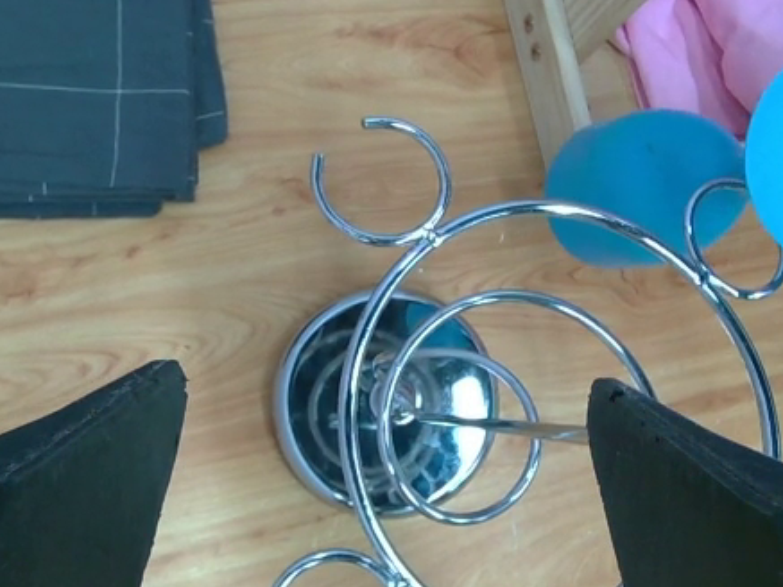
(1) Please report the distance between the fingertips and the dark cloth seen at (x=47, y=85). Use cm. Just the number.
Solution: 36.9
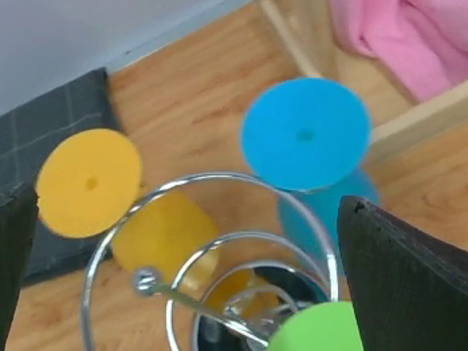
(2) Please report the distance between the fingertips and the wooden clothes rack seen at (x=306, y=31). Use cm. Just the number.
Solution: 39.6
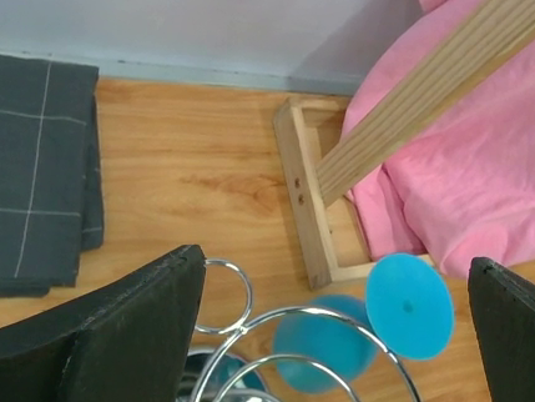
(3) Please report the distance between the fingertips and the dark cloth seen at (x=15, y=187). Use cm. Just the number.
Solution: 42.0
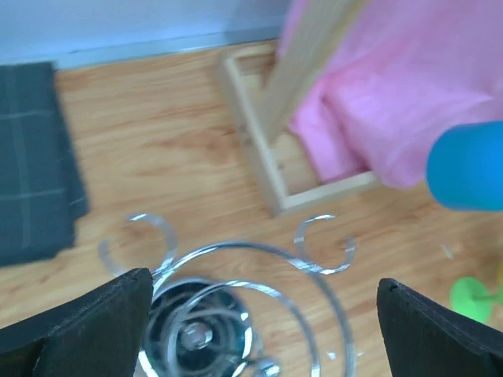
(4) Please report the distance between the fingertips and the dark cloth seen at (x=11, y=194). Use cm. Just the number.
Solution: 41.2
